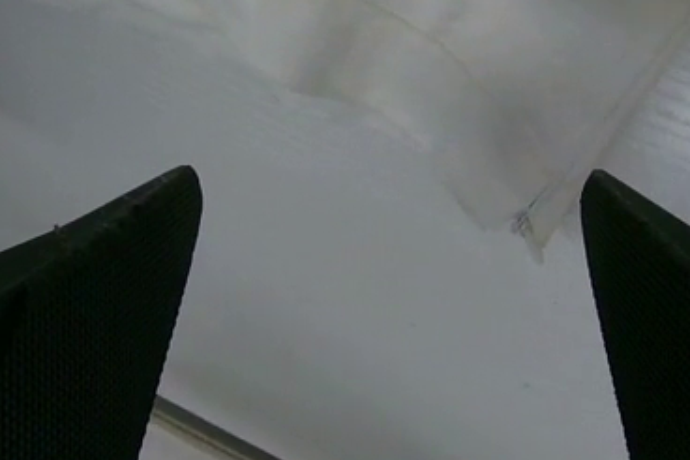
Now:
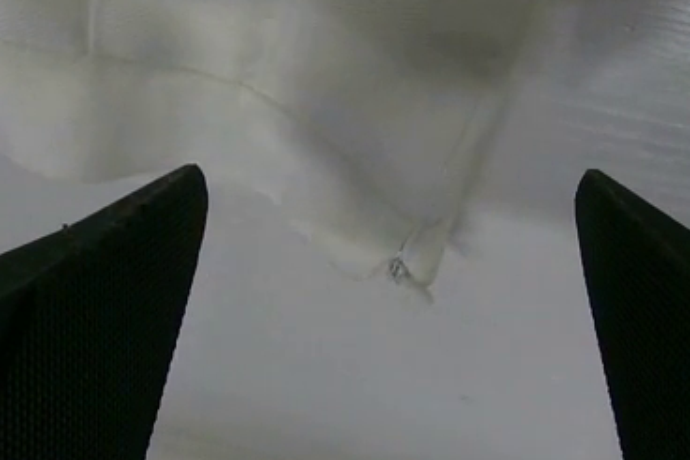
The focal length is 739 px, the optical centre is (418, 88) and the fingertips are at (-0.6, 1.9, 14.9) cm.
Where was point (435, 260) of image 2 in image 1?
[556, 221]
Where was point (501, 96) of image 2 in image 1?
[658, 77]
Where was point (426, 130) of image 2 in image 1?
[584, 97]
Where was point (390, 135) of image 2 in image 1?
[552, 96]
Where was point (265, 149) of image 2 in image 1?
[434, 99]
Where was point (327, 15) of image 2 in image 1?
out of view
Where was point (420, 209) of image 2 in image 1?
[561, 166]
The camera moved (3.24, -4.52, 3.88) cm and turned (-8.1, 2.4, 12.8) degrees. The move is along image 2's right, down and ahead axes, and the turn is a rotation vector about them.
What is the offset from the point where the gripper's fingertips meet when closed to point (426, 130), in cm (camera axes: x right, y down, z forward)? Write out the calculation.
In image 1: (584, 97)
Lens distortion: small
With the camera's turn undone = (584, 97) rotated by (8.1, -2.4, -12.8) degrees = (540, -41)
Disparity in y = -41 - 130 = -171 px
Pixels from centre = -41 - 88 = -129 px
Depth = (focal length · move down - pixels from centre · move ahead) / disparity = (739 · (-4.52) - (-129) · 3.88) / (-171) = (-3340.28 - (-500.52)) / (-171) = -2839.76 / (-171) = 16.6 cm
Right of the camera = (x - centre x) · depth / focal length = (426 - 418) · 16.6 / 739 = 0.2 cm
Down from the camera = (y - centre y) · depth / focal length = (130 - 88) · 16.6 / 739 = 0.9 cm
Offset = (right, down, depth) - fingertips = (0.2, 0.9, 16.6) - (-0.6, 1.9, 14.9) = (0.8, -1.0, 1.7) cm
Would closing now pinch that exact spot? no
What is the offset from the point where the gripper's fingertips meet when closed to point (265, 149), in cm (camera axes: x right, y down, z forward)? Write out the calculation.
In image 1: (434, 99)
Lens distortion: small
With the camera's turn undone = (434, 99) rotated by (8.1, -2.4, -12.8) degrees = (394, -6)
Disparity in y = -6 - 149 = -155 px
Pixels from centre = -6 - 88 = -94 px
Depth = (focal length · move down - pixels from centre · move ahead) / disparity = (739 · (-4.52) - (-94) · 3.88) / (-155) = (-3340.28 - (-364.72)) / (-155) = -2975.56 / (-155) = 19.2 cm
Right of the camera = (x - centre x) · depth / focal length = (265 - 418) · 19.2 / 739 = -4.0 cm
Down from the camera = (y - centre y) · depth / focal length = (149 - 88) · 19.2 / 739 = 1.6 cm
Offset = (right, down, depth) - fingertips = (-4.0, 1.6, 19.2) - (-0.6, 1.9, 14.9) = (-3.4, -0.3, 4.3) cm
Would closing now pinch that exact spot? no
